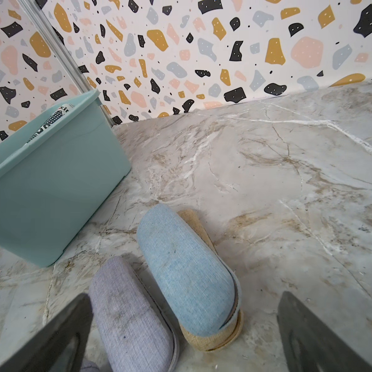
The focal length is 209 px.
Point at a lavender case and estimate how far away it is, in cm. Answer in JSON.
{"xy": [130, 321], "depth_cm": 21.2}
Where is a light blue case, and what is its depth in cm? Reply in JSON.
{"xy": [184, 267], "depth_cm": 19.5}
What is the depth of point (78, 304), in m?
0.085
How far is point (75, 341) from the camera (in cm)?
8.2
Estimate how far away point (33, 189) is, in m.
0.336
